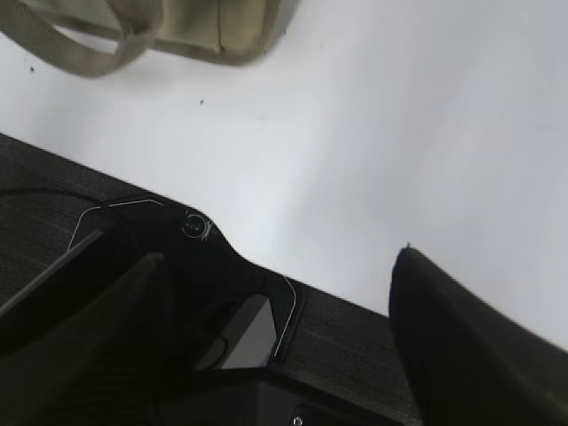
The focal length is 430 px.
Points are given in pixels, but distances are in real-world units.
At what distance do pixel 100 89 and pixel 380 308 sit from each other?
11.54 inches

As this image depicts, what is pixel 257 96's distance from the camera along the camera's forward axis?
14.00 inches

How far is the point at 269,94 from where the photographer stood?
0.355 meters

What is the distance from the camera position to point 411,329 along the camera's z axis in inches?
4.15

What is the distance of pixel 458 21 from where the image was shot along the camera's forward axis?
337mm

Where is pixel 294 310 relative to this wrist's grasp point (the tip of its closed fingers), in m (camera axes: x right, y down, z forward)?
(0.022, 0.265, 0.996)

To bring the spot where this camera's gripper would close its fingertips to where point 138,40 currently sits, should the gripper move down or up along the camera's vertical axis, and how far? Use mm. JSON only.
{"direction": "up", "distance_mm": 122}

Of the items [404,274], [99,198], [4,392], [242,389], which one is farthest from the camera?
[99,198]

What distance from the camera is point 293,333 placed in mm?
1130

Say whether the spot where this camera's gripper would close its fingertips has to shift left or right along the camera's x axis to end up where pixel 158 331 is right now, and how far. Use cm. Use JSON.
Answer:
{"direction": "left", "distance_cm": 3.1}

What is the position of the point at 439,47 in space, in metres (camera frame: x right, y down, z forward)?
(0.119, -0.116, 0.339)

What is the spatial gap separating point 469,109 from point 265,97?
15.9 centimetres

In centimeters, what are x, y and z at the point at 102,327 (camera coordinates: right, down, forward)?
(-3.4, 2.5, 8.2)

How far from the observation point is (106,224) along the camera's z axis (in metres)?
1.123

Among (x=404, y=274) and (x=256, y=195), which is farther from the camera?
(x=256, y=195)

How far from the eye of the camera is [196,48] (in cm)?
35.2

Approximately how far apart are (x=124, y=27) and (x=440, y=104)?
0.231m

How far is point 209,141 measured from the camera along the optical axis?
0.360 meters

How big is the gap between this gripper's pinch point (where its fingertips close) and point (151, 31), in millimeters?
211

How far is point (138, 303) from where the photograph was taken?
96mm

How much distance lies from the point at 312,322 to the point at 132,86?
88.4cm

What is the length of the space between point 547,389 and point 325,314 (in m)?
1.094

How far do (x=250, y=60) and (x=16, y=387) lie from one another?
31.7 centimetres

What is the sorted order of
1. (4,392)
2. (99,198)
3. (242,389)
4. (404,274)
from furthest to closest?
(99,198) > (242,389) > (404,274) > (4,392)

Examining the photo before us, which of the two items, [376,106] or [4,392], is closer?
[4,392]

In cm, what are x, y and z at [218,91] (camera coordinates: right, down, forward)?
(-5.5, -8.7, 35.9)
